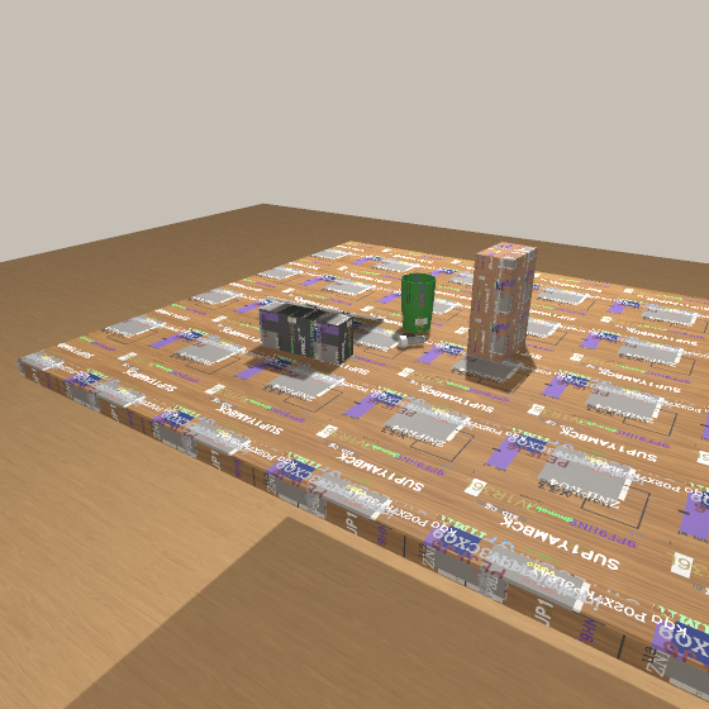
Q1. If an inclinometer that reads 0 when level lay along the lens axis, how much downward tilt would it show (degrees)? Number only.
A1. 25

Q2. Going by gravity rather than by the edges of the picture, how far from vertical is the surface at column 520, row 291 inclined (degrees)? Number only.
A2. 0

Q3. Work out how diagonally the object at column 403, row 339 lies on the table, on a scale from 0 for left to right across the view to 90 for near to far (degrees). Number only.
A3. 13

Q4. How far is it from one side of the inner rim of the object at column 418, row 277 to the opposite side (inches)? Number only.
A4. 2

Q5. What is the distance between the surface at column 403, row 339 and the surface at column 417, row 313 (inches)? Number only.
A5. 3

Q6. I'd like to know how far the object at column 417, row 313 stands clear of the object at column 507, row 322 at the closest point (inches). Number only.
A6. 3

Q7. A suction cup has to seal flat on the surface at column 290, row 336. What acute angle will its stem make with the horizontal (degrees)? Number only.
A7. 0

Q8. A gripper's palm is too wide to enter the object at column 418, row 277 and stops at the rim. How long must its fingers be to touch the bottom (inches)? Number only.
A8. 3

